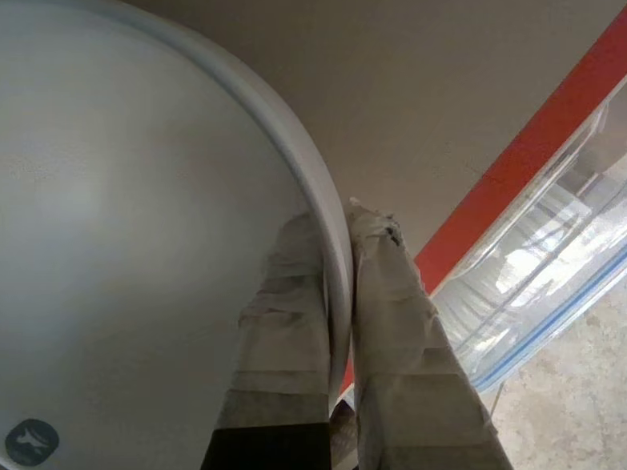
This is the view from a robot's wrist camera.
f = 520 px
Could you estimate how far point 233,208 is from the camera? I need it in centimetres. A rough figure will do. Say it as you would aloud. Fourteen centimetres
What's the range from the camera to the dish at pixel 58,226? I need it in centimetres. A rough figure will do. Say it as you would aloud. Fifteen centimetres
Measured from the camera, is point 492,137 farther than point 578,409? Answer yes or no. No
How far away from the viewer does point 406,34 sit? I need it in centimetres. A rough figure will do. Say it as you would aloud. Thirteen centimetres
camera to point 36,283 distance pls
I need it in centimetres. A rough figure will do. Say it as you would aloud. Fourteen centimetres
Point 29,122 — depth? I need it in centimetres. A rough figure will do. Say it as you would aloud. Thirteen centimetres
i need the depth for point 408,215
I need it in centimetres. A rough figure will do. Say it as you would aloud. Fourteen centimetres
